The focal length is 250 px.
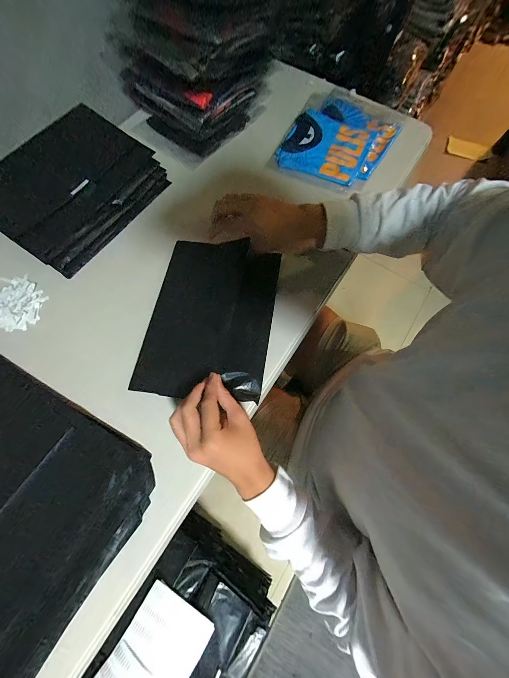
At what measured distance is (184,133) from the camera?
529 millimetres

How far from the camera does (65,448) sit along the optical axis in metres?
0.335

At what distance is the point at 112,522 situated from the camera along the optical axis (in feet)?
1.032

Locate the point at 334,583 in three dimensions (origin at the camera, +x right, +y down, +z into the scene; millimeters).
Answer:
(95, 290, 297)

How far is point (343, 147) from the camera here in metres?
0.532

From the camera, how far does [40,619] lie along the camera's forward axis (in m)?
0.283

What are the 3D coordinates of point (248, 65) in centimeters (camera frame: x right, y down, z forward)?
(-1.3, -57.0, 52.4)

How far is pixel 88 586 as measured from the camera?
298 mm

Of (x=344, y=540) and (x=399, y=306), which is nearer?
(x=344, y=540)

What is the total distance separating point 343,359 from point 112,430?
473 mm

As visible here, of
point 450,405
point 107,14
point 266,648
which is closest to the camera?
point 450,405

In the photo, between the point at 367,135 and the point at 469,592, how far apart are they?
720 millimetres

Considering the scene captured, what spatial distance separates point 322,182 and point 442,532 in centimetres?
56.5

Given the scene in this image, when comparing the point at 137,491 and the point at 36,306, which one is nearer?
the point at 137,491

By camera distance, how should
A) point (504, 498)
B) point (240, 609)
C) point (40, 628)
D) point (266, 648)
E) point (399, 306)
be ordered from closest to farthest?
point (504, 498), point (40, 628), point (240, 609), point (266, 648), point (399, 306)

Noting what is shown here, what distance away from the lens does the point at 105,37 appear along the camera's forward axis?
1.469ft

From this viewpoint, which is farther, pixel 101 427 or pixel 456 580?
pixel 101 427

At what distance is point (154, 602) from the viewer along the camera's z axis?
0.650 meters

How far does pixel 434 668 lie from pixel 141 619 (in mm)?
786

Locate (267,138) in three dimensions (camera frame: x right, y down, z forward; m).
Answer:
(0.028, -0.442, 0.552)

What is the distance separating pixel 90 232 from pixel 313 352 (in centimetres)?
51.1

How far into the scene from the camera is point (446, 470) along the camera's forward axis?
0.194 m

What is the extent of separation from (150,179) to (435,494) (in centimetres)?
61.7
